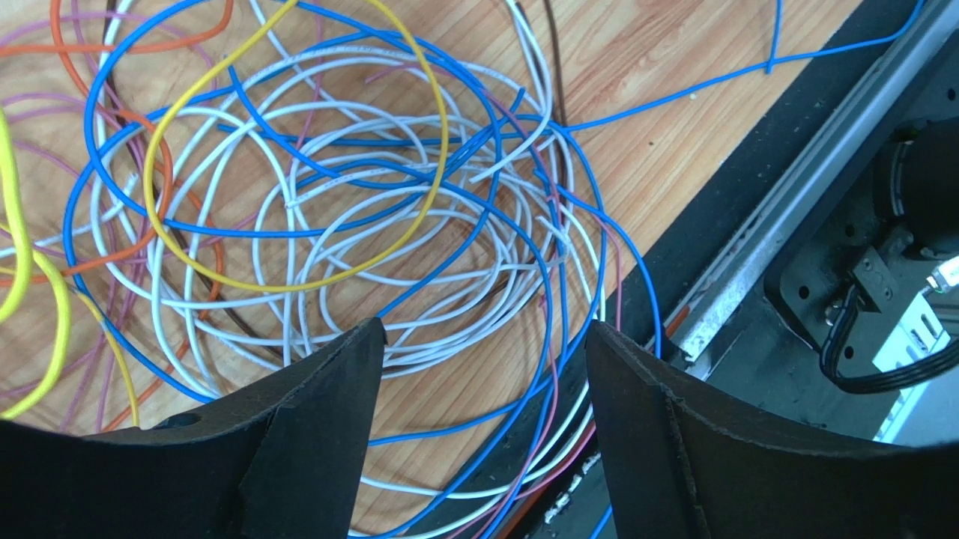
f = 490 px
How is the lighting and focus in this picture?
Bright and mostly sharp
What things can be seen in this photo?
A tangle of coloured wires on a wood-grain surface, two black gripper fingers, a metal rail and some dark machine parts with a black cable.
The point located at (776, 203), left of the hand or right of it?
Right
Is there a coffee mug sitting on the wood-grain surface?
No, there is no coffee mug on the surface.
How far does the TCP still need to travel forward to reach the level of the point located at (776, 203)?
About 9.3 cm
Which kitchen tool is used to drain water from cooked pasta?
A colander
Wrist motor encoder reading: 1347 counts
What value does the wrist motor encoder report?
The wrist motor encoder reports 1347 counts.
